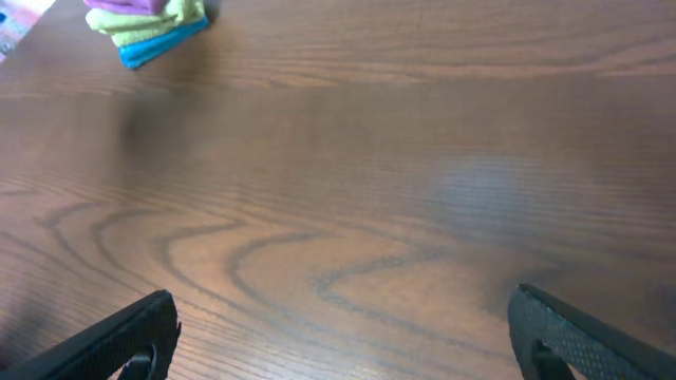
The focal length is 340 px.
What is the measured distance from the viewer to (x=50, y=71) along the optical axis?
2.166ft

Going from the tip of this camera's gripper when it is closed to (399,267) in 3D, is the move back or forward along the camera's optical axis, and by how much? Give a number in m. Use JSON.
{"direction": "forward", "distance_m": 0.184}

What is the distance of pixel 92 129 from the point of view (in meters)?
0.518

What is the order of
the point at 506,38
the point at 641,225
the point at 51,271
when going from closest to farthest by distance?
1. the point at 641,225
2. the point at 506,38
3. the point at 51,271

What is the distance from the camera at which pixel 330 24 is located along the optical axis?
0.451 m

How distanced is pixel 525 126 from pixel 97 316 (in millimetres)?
458

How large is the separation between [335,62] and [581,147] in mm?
270

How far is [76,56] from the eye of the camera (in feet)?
2.141

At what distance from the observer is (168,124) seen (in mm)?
463

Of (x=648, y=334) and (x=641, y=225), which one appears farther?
(x=641, y=225)

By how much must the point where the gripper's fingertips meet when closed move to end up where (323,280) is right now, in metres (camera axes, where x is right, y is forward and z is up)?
(-0.009, 0.199, -0.044)

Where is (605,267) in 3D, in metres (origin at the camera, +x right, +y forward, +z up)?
(0.187, 0.234, -0.055)

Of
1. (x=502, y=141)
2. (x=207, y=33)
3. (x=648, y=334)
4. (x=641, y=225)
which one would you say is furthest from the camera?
(x=207, y=33)

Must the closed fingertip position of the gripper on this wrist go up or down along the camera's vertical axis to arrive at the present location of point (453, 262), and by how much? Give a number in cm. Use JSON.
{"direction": "down", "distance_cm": 2.3}

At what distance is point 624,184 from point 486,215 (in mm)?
101

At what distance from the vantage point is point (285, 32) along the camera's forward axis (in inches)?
18.68

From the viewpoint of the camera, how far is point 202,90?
47.4cm

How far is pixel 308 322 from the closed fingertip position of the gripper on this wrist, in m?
0.203

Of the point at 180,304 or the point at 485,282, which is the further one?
the point at 180,304

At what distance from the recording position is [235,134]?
412 millimetres

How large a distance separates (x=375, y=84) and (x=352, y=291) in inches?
8.78

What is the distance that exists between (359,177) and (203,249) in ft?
0.574

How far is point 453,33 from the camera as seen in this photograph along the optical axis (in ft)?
1.234

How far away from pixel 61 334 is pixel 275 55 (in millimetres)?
404

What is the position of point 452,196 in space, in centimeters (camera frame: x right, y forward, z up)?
(10.0, 29.2, -0.7)

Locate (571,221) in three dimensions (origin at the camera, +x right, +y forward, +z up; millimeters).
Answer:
(177, 254, -25)

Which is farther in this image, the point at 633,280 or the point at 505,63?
the point at 505,63
